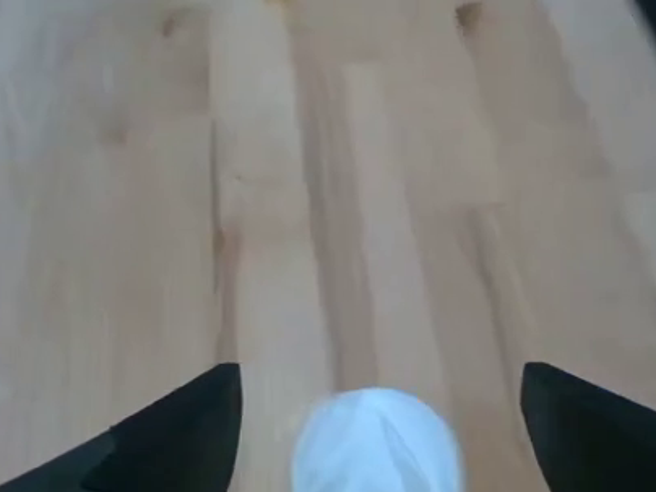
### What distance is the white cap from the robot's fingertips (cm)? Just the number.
3.7

